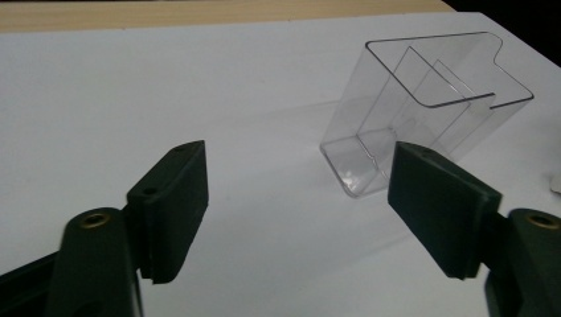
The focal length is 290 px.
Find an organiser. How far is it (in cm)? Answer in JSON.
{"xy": [431, 95], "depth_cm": 19.2}
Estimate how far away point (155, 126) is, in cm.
23.6
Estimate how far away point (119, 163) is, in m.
0.21
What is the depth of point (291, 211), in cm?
21.2
